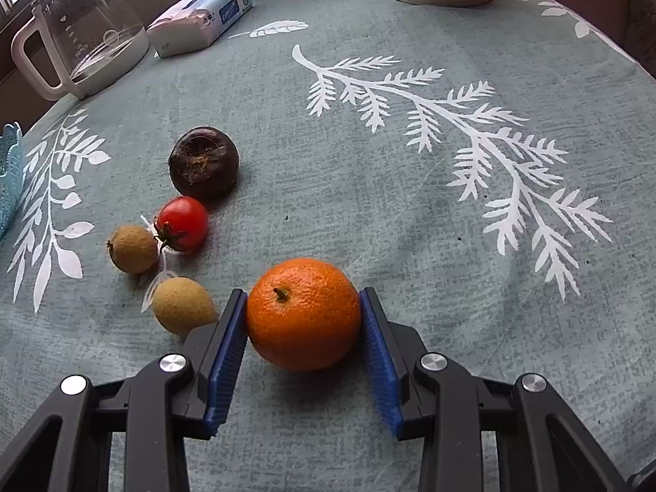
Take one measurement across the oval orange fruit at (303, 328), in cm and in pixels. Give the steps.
Actual size ≈ 3.8 cm
Edges: (297, 258), (308, 370)
Size in pixels = √((308 − 297)² + (370 − 258)²) = 113 px
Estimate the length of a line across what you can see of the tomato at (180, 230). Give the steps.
Actual size ≈ 2.8 cm
Edges: (180, 196), (180, 251)
Size in pixels = 251 − 196 = 55 px
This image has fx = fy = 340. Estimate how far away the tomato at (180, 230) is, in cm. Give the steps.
Distance from the camera = focal length × actual size ÷ size in pixels = 340 × 2.8 ÷ 55 = 17.3 cm
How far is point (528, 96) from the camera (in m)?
0.173
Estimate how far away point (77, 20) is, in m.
0.361
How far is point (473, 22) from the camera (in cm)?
24.5
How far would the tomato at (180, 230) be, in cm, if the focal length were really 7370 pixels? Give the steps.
Distance from the camera = focal length × actual size ÷ size in pixels = 7370 × 2.8 ÷ 55 = 375.2 cm
